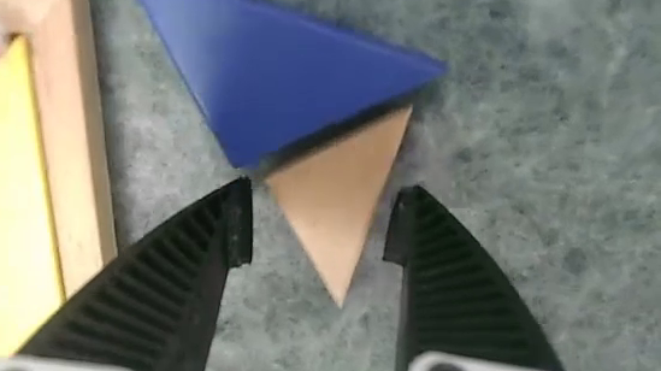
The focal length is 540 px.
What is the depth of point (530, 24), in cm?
11.2
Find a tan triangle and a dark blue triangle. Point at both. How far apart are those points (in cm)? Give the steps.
Tan triangle: at (338, 183), depth: about 12.0 cm
Dark blue triangle: at (267, 71), depth: about 10.9 cm
Offset across the image: about 2.8 cm
Depth offset = 12.0 - 10.9 = 1.1 cm
Total distance = sqrt(offset across the image^2 + depth offset^2) = sqrt(2.8^2 + 1.1^2) = 3.0 cm
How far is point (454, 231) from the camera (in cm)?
10.8
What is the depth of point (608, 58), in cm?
11.3
